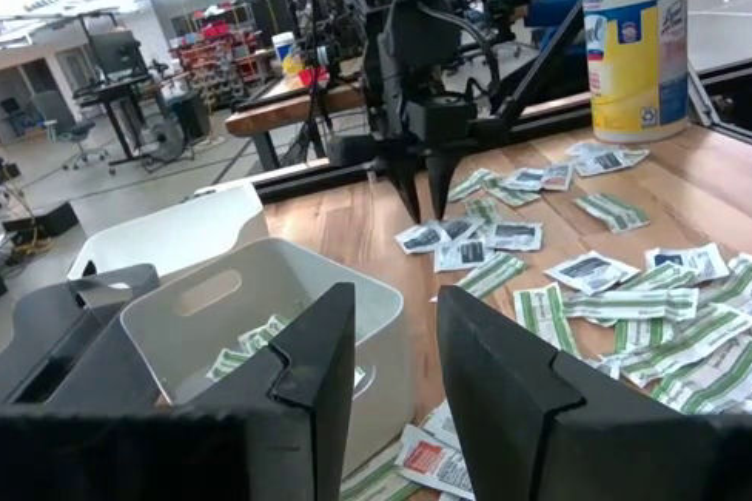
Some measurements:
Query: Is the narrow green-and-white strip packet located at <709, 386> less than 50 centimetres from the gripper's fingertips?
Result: yes
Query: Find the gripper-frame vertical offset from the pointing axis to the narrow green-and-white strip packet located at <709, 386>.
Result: down: 12.3 centimetres
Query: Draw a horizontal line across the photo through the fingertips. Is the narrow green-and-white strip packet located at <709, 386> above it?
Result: no
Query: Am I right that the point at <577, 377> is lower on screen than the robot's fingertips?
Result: yes
